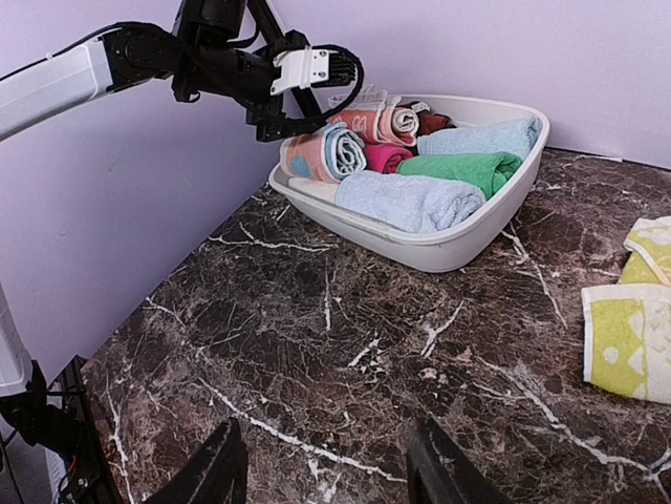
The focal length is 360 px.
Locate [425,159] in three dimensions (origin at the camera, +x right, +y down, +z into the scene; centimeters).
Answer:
(12.0, -11.3, 41.4)

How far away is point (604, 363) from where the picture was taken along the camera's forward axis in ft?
0.70

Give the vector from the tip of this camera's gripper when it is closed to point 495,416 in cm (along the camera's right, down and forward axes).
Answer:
(13.5, 7.8, 15.0)

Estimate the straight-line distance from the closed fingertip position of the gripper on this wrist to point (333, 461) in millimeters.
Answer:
218

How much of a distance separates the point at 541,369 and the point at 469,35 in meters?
0.44

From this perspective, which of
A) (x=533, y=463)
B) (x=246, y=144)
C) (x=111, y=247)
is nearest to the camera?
(x=533, y=463)

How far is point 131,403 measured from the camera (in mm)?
413

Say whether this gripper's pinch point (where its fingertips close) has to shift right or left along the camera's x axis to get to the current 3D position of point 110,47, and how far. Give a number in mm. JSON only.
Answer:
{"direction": "left", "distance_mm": 198}

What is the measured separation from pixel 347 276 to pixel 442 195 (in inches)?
6.19

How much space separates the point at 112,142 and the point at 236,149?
252mm

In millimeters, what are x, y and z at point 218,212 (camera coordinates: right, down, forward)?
(-217, -81, 704)

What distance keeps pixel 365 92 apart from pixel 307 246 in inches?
9.99

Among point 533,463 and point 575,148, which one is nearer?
point 533,463

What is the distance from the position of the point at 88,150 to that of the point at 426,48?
582mm

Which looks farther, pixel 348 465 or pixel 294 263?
pixel 294 263

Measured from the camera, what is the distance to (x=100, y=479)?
327mm

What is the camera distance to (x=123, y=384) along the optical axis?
0.45 meters

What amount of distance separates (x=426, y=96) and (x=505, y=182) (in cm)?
26.3

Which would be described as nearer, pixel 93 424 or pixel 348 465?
pixel 348 465

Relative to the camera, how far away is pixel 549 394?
0.23m

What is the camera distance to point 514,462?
8.29 inches

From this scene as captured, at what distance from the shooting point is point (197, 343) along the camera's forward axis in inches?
17.65

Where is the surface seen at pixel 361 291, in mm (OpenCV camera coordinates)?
(40, 43, 401)

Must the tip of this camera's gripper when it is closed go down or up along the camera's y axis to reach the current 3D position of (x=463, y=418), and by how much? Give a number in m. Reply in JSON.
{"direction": "down", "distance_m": 0.081}

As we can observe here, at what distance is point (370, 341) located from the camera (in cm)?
34.7

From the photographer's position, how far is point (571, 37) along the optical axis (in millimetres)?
320

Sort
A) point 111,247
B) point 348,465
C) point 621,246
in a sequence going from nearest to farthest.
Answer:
1. point 348,465
2. point 621,246
3. point 111,247
